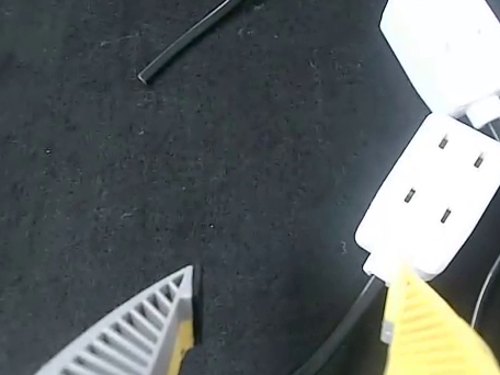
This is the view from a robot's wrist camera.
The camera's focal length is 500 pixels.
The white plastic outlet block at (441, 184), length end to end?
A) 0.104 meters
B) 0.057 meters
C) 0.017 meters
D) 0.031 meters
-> B) 0.057 meters
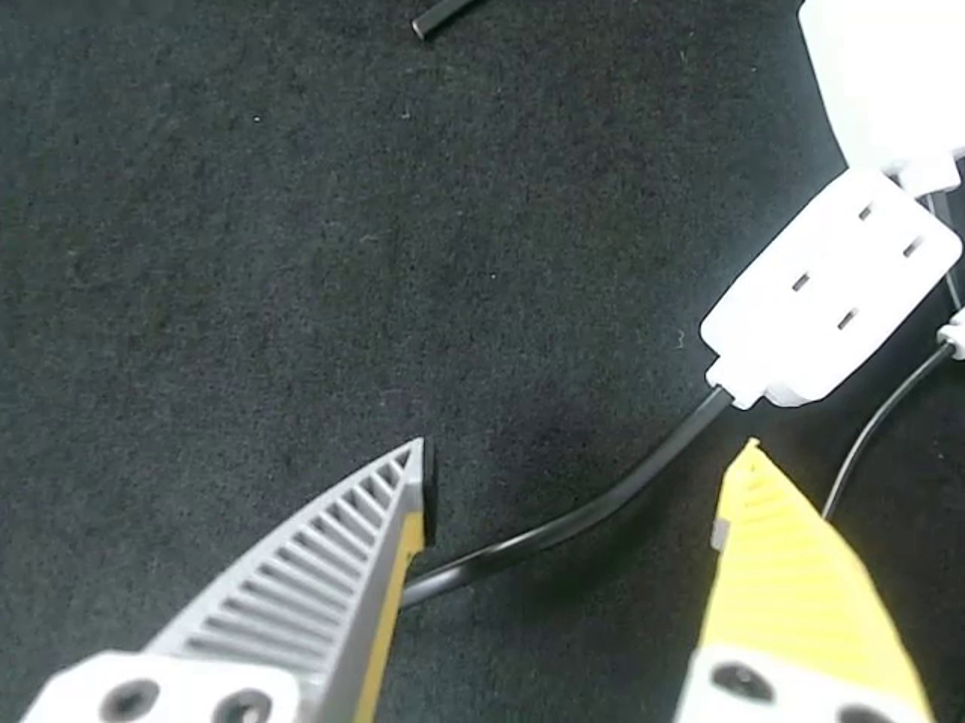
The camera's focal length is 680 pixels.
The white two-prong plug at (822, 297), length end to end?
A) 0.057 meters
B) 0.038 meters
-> A) 0.057 meters
